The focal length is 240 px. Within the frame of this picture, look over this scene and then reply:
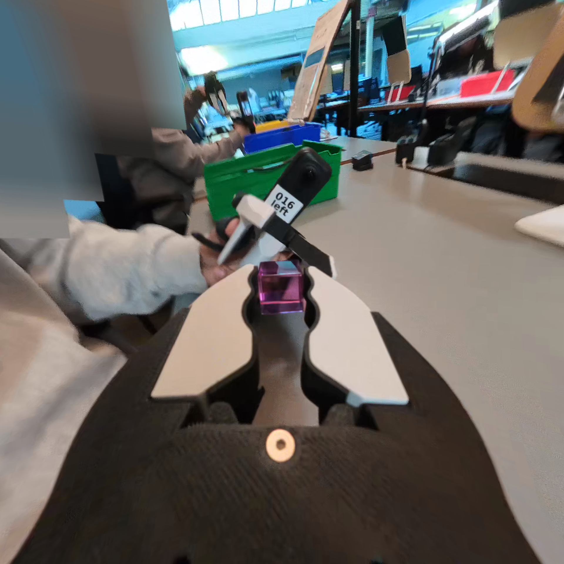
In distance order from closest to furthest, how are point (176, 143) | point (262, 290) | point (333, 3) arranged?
point (262, 290) → point (176, 143) → point (333, 3)

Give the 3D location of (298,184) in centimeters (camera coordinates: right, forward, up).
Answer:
(1.8, 26.6, 10.9)

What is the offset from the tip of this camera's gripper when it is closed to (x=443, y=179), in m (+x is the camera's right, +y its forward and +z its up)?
(0.352, 0.370, 0.216)

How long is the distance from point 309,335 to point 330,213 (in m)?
0.433

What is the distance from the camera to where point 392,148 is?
811mm

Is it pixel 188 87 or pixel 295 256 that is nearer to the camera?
pixel 295 256

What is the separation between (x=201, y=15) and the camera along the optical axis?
4687 millimetres

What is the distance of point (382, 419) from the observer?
59mm

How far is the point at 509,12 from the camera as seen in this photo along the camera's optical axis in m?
1.296

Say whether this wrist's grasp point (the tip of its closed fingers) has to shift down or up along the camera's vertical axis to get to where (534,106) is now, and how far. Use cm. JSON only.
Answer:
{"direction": "up", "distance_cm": 19.1}

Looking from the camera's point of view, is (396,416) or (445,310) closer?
(396,416)

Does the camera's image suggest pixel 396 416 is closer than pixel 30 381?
Yes

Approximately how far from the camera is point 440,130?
193.1 cm

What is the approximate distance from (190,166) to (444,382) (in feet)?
3.595

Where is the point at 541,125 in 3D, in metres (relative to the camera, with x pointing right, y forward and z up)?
(0.294, 0.268, 0.177)

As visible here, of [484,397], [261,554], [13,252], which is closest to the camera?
[261,554]

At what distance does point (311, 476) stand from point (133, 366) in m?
0.058

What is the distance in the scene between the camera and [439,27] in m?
4.672

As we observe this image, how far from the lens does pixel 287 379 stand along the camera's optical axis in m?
0.210

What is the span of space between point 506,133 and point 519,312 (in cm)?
237.3

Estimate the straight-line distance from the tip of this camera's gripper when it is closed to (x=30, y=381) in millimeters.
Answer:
249

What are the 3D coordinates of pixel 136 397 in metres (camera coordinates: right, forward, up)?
(-0.038, 0.063, -0.031)

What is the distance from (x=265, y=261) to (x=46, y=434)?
24.0 cm

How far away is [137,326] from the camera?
1.262 metres

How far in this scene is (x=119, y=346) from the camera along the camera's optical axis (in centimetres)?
35.6

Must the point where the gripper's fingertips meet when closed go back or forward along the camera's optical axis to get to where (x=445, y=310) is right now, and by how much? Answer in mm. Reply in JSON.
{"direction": "forward", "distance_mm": 93}

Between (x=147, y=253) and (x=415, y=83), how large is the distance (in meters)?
3.192
